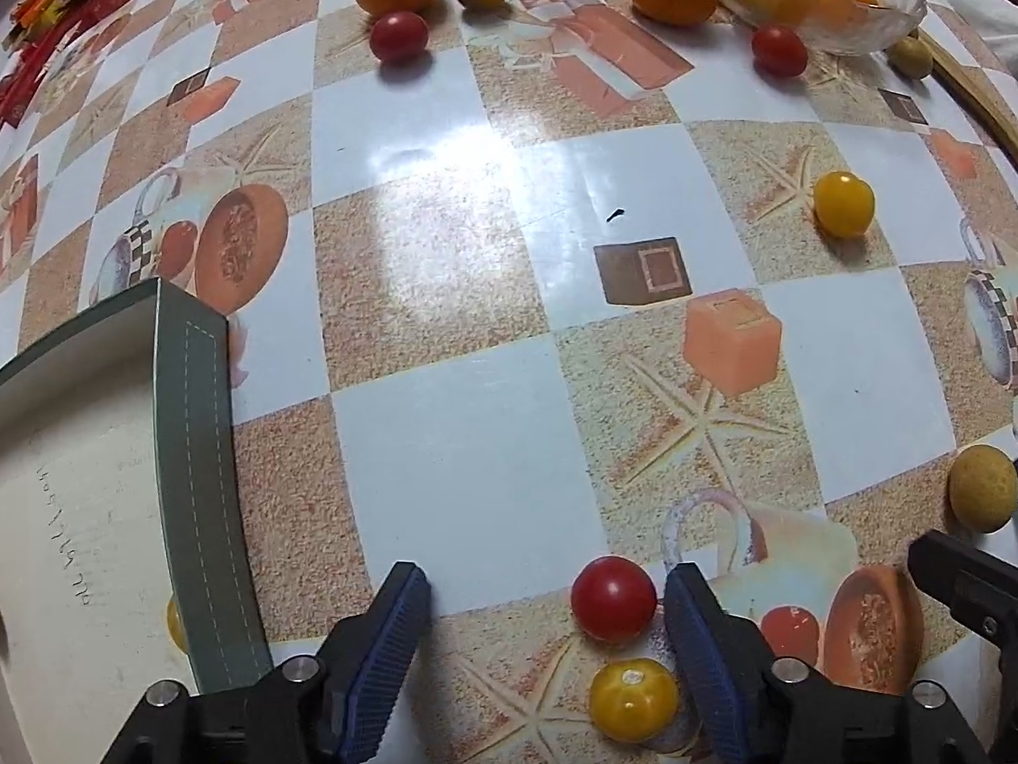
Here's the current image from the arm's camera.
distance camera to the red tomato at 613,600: 10.8 cm
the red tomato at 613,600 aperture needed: 2.0 cm
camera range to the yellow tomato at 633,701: 10.4 cm
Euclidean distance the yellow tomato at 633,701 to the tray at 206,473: 12.4 cm
